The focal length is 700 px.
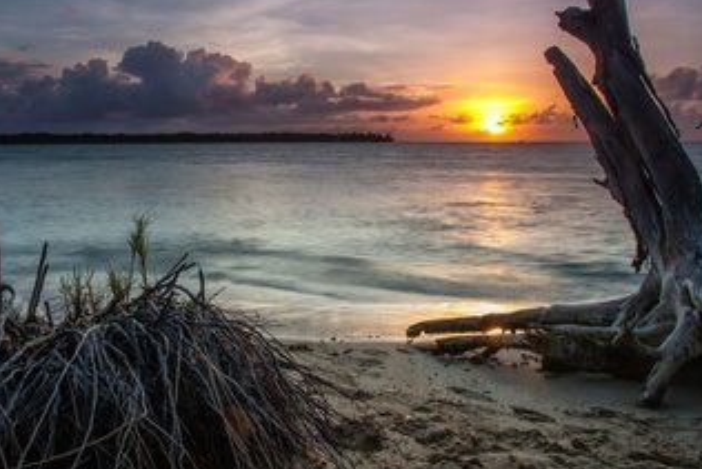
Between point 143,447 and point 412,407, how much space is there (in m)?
2.02

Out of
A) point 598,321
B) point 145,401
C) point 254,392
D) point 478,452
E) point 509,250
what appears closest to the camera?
point 145,401

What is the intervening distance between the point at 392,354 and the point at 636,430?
1.86m

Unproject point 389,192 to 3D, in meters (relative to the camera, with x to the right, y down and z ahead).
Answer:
(1.69, -2.01, 33.15)

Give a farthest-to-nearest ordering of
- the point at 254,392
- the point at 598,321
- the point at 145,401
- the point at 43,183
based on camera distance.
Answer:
the point at 43,183 > the point at 598,321 > the point at 254,392 > the point at 145,401

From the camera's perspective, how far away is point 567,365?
5017 mm

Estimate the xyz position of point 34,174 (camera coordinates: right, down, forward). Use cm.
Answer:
(-2136, -397, 4486)

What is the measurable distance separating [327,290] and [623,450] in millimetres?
6804

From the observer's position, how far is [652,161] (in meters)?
5.50

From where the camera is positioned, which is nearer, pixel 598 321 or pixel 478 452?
pixel 478 452

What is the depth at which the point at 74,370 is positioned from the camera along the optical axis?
7.89ft

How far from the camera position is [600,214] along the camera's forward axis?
2238 centimetres

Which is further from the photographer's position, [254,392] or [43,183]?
[43,183]

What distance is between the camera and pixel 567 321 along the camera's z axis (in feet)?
18.7

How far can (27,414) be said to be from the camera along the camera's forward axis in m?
2.30

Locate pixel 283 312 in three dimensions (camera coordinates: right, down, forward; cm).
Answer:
(-83, 91, 842)

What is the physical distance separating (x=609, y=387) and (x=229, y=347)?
9.51 ft

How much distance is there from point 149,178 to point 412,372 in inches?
1521

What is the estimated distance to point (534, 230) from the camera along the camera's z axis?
18371 mm

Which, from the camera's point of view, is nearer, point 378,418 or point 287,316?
point 378,418

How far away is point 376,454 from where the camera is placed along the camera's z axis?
332 centimetres

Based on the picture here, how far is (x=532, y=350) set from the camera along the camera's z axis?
17.1ft

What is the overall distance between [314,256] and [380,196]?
16891 millimetres
